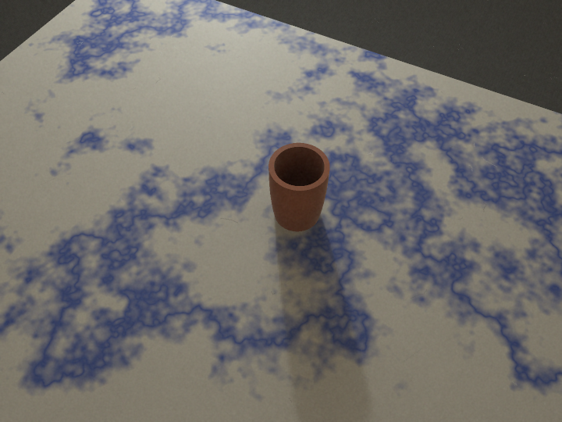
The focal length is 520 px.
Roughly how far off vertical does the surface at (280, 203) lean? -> 2 deg
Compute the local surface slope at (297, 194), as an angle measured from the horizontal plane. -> 90 deg
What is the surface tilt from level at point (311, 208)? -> 87 deg
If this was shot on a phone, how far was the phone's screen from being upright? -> 56 deg
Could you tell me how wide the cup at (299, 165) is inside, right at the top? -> 1.5 in
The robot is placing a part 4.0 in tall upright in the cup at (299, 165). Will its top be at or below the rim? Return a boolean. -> False
